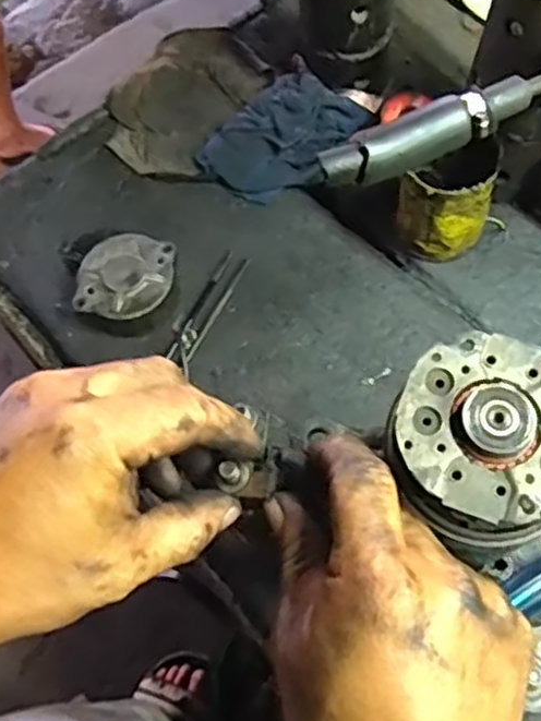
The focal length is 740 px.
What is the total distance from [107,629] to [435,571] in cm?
116.6

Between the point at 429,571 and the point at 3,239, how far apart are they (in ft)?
1.794

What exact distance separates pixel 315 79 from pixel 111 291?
268 mm

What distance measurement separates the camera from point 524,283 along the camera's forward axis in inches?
24.86

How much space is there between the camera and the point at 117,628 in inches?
51.36

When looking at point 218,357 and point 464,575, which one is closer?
point 464,575

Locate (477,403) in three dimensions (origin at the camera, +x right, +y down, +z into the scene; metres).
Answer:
(0.076, 0.015, 0.272)

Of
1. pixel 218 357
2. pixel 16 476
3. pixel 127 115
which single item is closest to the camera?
pixel 16 476

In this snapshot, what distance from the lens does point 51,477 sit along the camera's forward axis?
24.8 centimetres

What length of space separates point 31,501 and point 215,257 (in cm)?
43.5

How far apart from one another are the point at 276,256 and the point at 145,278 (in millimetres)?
116

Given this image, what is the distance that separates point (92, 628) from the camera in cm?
130.7

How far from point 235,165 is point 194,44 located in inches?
5.99

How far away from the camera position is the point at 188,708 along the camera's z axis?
122.9cm

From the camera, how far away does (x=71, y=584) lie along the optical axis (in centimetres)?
26.2

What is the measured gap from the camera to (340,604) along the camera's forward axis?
25.1 cm

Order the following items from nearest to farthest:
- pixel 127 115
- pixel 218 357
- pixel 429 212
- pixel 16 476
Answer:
pixel 16 476 → pixel 429 212 → pixel 218 357 → pixel 127 115

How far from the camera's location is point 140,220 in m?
0.679

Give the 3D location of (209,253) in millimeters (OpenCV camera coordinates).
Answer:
(-54, -98, 660)

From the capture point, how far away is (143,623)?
1.302 metres

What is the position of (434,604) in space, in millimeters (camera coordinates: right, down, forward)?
(53, 78, 246)

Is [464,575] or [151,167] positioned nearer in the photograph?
[464,575]
